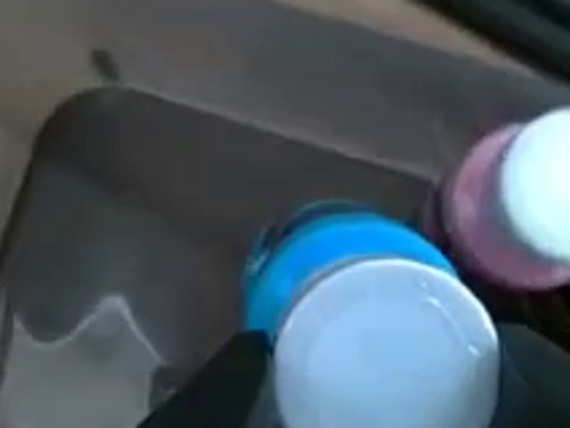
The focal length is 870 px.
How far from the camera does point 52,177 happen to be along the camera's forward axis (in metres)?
0.255

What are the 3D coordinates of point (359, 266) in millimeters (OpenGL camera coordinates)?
(9, -6, -101)

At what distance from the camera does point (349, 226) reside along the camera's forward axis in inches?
4.87

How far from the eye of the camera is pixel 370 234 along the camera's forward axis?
0.121 meters

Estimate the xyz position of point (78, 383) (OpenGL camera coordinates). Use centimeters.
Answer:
(-5.8, -4.8, -24.7)

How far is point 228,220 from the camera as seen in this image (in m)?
0.252

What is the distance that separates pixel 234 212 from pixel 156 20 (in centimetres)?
5.9

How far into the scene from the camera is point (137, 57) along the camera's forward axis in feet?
0.830

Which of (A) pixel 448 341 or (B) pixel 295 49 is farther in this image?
(B) pixel 295 49

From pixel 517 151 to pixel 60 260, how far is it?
14.8cm

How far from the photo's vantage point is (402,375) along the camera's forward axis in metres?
0.101

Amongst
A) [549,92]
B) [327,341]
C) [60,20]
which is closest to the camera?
[327,341]

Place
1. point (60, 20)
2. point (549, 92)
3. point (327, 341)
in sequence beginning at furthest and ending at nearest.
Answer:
point (549, 92), point (60, 20), point (327, 341)

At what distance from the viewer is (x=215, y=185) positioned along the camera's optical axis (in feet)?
0.832

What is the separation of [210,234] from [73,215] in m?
0.040

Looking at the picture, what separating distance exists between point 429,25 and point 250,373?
0.187m

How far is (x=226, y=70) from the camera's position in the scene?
257 millimetres

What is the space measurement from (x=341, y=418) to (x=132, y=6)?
0.164 metres

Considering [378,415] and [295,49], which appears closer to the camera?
[378,415]

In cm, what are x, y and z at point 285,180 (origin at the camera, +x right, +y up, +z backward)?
(0.0, 1.0, -25.3)

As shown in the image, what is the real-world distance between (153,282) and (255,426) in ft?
0.565

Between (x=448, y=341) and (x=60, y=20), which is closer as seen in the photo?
(x=448, y=341)

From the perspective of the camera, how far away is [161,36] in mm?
252
